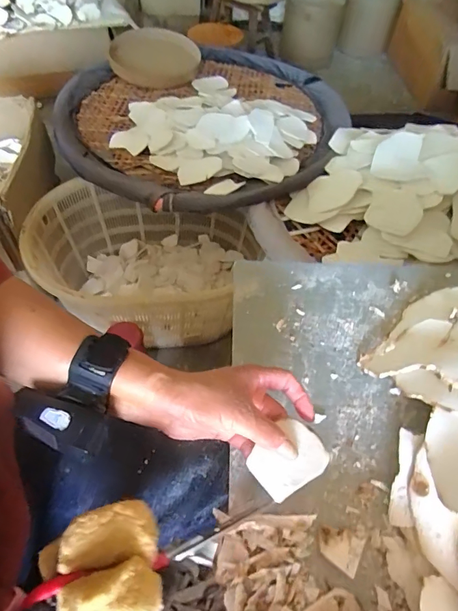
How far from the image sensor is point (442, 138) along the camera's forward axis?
40.01 inches

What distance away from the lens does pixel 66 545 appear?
26.6 centimetres

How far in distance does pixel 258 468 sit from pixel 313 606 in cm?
11.0

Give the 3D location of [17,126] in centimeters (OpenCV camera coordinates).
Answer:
(-62.2, -52.6, 123.9)

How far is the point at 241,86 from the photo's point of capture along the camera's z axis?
4.991ft

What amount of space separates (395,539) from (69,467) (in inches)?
11.81

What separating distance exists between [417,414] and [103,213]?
101.8 centimetres

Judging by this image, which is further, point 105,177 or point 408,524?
point 105,177

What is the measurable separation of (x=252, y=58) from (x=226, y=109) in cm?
58.0

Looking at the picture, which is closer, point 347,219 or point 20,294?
point 20,294

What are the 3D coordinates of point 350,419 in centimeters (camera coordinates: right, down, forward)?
(12.4, 11.5, 42.6)

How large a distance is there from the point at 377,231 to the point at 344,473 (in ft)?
2.186

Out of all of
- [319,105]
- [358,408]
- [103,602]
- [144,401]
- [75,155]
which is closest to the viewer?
[103,602]

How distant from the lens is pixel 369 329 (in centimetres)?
49.4

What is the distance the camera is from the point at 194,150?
3.666 ft

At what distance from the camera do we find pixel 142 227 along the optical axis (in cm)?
126.5

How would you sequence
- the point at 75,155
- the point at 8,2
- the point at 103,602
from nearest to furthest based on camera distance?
the point at 103,602 → the point at 75,155 → the point at 8,2

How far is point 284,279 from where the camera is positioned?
0.541 meters

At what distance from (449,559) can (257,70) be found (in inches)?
65.90

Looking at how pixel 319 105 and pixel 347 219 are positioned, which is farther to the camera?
pixel 319 105

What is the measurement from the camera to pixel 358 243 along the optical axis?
0.968m

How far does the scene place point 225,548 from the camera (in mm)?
346

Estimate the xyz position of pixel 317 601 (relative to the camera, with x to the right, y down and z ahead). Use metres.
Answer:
(0.069, 0.229, 0.326)
